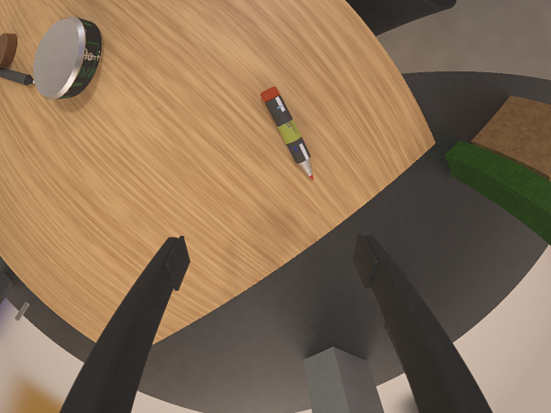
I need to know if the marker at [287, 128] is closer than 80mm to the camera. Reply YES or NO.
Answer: NO
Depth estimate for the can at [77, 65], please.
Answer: Approximately 108mm
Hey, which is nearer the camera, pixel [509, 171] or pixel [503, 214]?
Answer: Pixel [509, 171]
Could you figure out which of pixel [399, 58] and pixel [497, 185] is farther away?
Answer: Pixel [497, 185]
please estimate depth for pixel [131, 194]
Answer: Approximately 201mm
